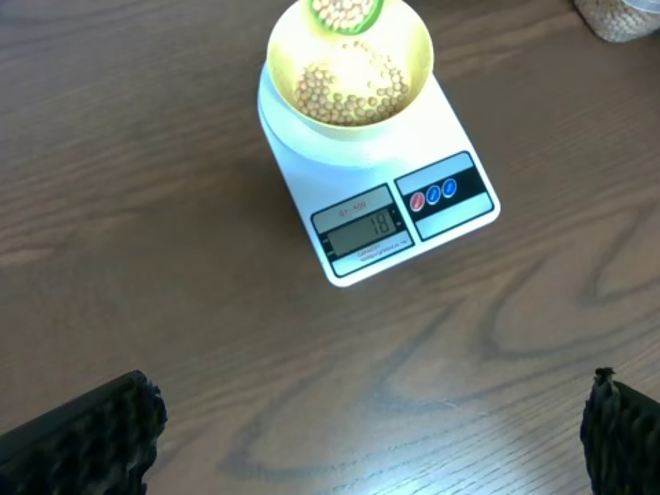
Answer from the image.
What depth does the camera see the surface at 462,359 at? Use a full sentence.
In this image, the depth of the surface at 462,359 is roughly 13 inches.
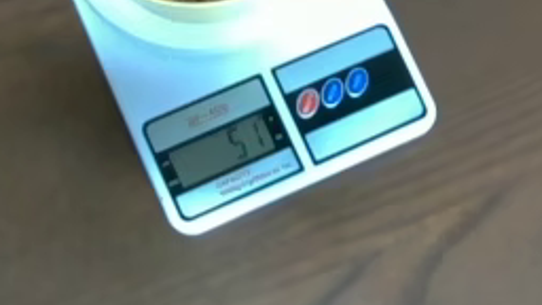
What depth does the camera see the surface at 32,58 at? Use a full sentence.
In this image, the depth of the surface at 32,58 is roughly 15 inches.
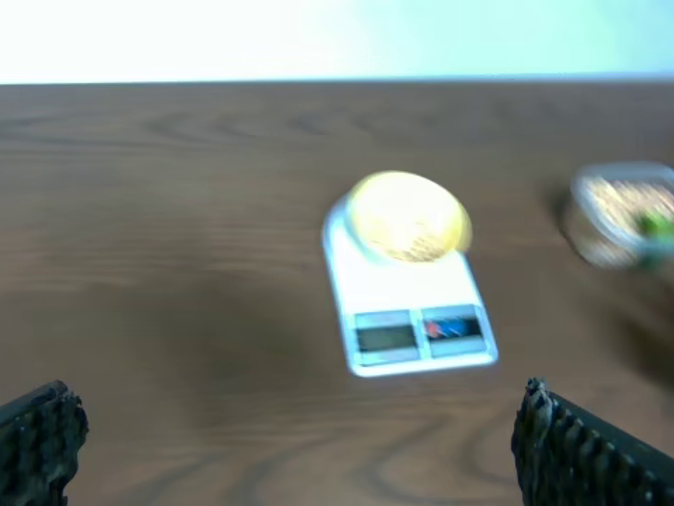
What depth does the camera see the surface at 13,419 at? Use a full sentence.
In this image, the depth of the surface at 13,419 is roughly 3 inches.
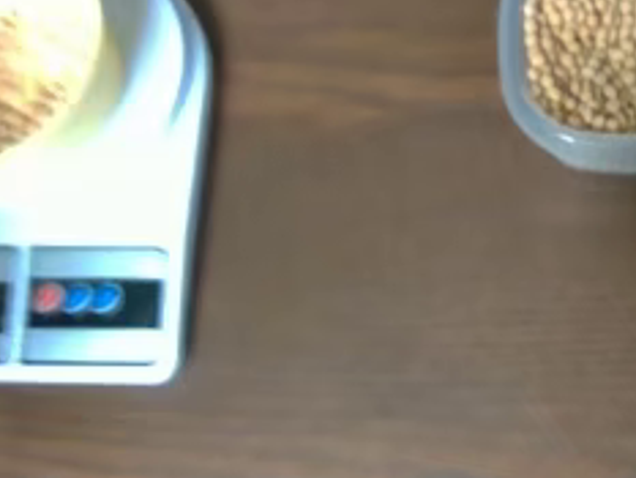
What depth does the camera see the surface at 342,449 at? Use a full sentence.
In this image, the depth of the surface at 342,449 is roughly 16 inches.
